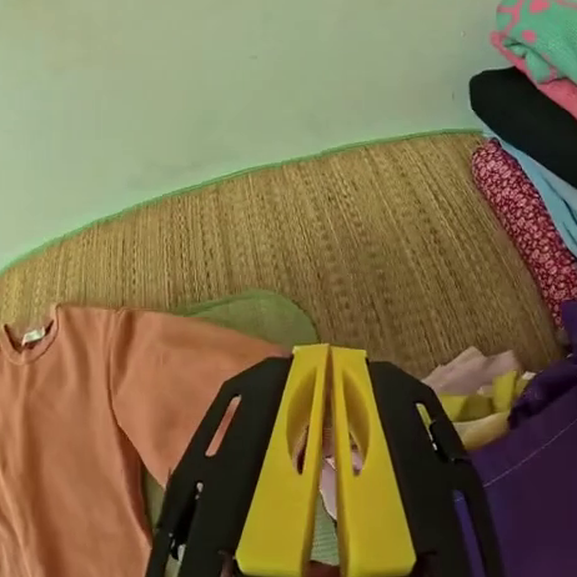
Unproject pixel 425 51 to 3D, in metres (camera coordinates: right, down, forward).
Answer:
(0.256, -0.494, 0.608)

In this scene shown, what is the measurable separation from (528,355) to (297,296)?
410 millimetres

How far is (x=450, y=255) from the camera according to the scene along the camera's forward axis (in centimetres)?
60.4

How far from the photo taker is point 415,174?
2.356 ft

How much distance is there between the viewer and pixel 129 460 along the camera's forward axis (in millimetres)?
524

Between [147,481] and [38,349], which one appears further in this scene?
[38,349]

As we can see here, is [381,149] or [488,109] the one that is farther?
[381,149]

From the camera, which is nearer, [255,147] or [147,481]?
[147,481]

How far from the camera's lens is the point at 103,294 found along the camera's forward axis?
2.374ft

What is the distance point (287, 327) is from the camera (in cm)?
59.6

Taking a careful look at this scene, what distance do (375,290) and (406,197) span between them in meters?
0.229

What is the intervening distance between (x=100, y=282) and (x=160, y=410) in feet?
1.142

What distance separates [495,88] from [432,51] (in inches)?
7.92

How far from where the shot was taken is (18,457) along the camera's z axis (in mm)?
559

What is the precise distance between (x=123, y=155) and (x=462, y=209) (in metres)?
0.720

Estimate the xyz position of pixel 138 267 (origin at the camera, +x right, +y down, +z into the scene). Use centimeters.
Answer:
(-32.5, -5.3, 73.6)

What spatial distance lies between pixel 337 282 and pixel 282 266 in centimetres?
11.0

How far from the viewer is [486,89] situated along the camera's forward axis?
1.622 ft

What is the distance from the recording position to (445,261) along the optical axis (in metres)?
0.599

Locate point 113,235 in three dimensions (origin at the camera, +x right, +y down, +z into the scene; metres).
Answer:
(-0.421, -0.140, 0.804)

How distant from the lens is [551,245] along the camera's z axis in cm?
45.8
